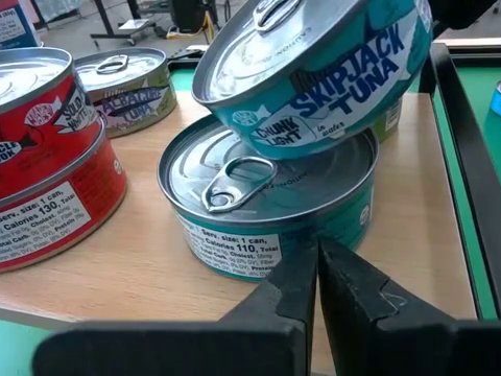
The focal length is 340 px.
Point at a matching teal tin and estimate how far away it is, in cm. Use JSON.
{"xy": [266, 209], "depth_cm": 10.9}
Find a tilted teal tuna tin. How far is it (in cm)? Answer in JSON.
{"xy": [308, 72], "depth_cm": 8.7}
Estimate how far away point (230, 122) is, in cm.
10.5
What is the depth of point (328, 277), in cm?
8.7
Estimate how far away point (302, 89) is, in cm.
9.0
